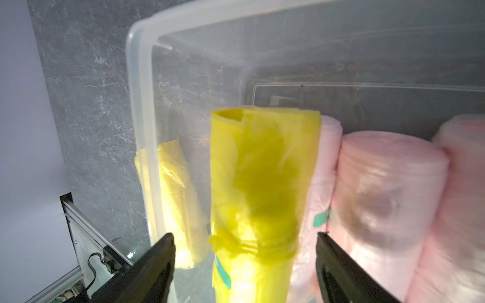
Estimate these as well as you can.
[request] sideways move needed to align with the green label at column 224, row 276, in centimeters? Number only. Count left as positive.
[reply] 1.0
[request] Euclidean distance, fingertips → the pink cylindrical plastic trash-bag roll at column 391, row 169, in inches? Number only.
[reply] 3.2
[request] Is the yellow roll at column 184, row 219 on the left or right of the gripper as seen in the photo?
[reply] left
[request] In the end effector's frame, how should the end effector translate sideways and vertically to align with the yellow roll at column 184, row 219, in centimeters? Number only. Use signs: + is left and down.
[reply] (6.6, 6.0)
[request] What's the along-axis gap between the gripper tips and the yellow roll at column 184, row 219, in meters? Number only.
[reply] 0.071
